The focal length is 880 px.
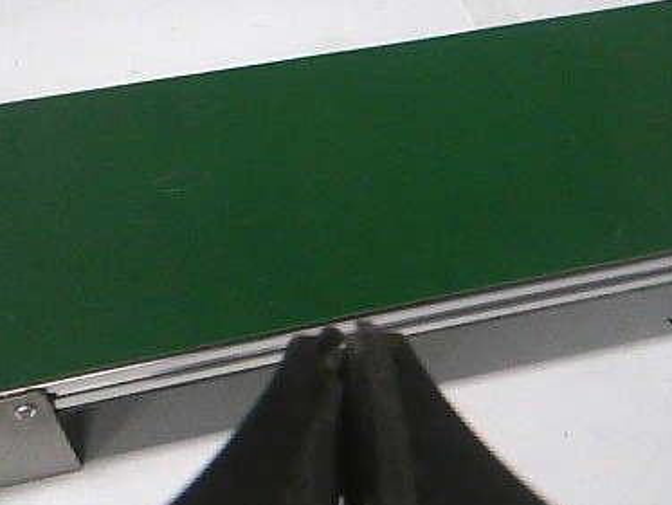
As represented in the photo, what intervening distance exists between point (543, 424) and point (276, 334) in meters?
0.13

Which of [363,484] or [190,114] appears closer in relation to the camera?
[363,484]

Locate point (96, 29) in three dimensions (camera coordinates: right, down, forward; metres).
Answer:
(-0.149, -0.138, 0.544)

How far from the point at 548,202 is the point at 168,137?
172 mm

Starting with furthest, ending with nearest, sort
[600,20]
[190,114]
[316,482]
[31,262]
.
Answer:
[600,20], [190,114], [31,262], [316,482]

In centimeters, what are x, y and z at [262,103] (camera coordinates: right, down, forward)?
(-3.5, -7.0, 41.3)

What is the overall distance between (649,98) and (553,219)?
92mm

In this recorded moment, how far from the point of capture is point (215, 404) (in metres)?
0.40

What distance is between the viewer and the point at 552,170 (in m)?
0.39

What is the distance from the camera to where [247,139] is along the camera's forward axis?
400 millimetres

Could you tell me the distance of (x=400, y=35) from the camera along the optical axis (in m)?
0.55

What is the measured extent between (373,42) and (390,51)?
0.11m

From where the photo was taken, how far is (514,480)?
0.08 meters

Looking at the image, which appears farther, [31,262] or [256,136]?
[256,136]

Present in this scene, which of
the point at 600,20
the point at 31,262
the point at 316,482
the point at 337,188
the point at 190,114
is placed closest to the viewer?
the point at 316,482

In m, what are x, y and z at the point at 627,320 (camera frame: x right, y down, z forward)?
(0.140, 0.032, 0.428)

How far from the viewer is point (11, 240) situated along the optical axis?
366 mm

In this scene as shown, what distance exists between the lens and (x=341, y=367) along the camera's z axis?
0.11 m

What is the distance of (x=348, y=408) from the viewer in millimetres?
110

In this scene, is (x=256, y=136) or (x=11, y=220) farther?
(x=256, y=136)

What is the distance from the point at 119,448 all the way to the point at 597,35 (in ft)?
0.99

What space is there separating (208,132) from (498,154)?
132 mm

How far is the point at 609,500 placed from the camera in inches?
14.89
